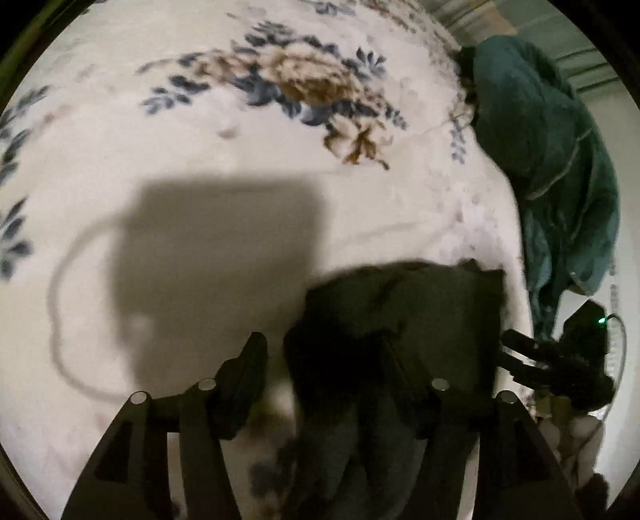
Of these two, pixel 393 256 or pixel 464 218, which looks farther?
pixel 464 218

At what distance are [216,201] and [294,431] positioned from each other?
0.419 feet

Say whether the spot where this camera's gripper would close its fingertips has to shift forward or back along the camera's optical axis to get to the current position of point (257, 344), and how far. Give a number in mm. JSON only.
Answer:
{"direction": "back", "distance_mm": 35}

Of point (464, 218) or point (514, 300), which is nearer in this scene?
point (464, 218)

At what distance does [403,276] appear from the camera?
148 millimetres

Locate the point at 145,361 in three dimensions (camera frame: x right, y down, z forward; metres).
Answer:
(-0.079, 0.039, 0.084)

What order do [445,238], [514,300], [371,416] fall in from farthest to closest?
[514,300], [445,238], [371,416]

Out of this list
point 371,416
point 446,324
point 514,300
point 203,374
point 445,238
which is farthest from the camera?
point 514,300

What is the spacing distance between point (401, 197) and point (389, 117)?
0.088 metres

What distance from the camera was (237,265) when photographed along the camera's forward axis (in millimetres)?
113

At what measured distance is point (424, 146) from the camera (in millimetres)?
211

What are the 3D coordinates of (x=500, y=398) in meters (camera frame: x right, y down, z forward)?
(0.060, 0.042, 0.057)

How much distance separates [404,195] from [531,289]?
0.393 metres

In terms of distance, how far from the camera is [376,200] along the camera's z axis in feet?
0.537

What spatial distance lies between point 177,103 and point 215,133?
0.035 meters

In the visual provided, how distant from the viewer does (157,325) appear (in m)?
0.090

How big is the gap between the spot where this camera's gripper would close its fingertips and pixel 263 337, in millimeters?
39

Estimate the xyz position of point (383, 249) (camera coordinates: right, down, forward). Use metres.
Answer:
(0.042, -0.017, 0.161)

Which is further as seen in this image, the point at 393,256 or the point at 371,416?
the point at 393,256

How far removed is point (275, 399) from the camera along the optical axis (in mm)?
113

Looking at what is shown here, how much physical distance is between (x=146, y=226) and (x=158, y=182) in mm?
23

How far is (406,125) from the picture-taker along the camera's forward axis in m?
0.202

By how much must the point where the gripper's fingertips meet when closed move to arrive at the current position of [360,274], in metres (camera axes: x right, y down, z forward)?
(0.024, -0.034, 0.017)

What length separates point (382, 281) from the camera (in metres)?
0.141

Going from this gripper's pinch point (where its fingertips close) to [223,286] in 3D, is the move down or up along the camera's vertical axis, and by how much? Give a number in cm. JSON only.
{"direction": "up", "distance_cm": 2.9}

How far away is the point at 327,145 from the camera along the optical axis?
0.489 ft

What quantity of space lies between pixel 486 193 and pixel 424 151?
0.493 feet
